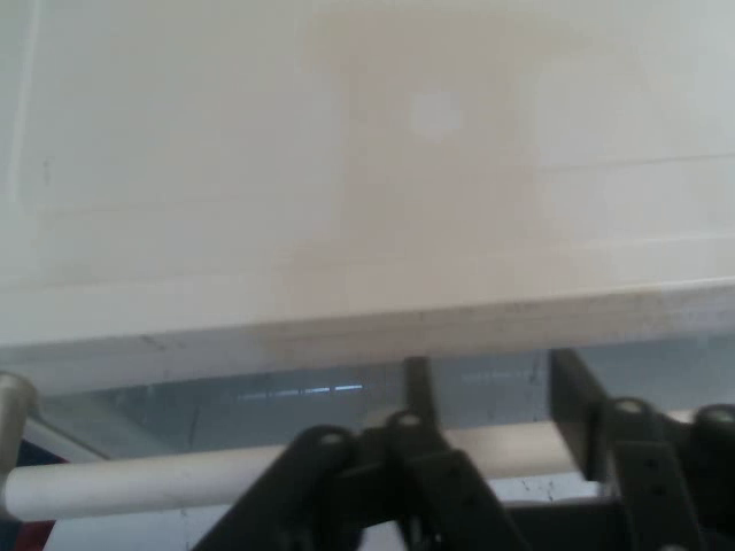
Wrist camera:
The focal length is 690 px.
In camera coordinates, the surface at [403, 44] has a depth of 28.9 centimeters.
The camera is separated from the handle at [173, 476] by 23.2 centimeters.
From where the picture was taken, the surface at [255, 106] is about 27.8 centimeters away.
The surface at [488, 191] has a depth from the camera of 26.0 centimeters.
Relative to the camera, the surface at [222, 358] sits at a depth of 25.9 centimeters.
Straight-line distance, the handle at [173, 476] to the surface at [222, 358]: 4.6 centimeters.
